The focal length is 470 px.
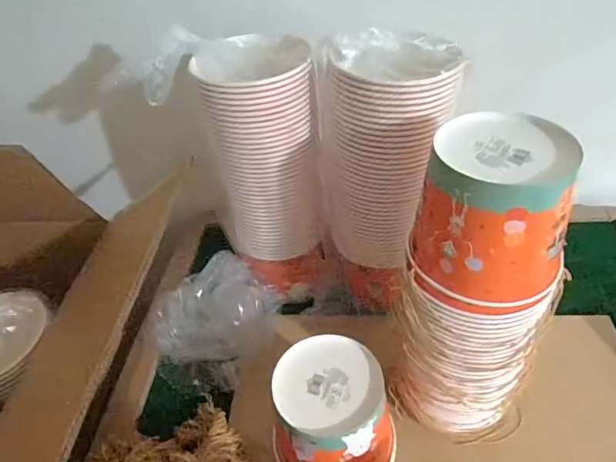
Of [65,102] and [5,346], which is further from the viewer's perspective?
[65,102]

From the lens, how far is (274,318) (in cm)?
82.7

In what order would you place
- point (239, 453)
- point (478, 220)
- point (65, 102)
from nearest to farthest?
point (478, 220) → point (239, 453) → point (65, 102)

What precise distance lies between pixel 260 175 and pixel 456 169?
0.312 metres

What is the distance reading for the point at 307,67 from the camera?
23.71 inches

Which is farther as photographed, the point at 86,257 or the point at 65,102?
the point at 65,102

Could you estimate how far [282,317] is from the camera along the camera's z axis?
32.46 inches

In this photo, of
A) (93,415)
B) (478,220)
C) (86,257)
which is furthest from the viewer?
(86,257)

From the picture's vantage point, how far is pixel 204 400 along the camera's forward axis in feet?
2.390

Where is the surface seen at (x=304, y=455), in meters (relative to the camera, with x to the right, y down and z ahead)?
(-0.004, 0.260, 0.549)

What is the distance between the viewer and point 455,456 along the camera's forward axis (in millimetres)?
633

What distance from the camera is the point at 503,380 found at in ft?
1.891

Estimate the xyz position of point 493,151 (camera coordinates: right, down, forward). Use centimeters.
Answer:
(17.9, -7.7, 45.7)

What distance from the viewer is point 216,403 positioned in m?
0.716

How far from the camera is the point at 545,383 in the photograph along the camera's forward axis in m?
0.679

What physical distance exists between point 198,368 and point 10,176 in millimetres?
401

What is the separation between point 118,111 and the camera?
3.112ft

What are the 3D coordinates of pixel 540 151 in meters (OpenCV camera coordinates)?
(0.218, -0.075, 0.446)

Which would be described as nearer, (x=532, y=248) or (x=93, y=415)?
(x=532, y=248)

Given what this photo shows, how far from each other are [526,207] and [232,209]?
43.3 centimetres

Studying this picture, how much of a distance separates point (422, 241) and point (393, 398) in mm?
290

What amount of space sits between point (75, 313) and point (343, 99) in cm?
52.7

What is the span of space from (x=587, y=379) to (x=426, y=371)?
0.909ft
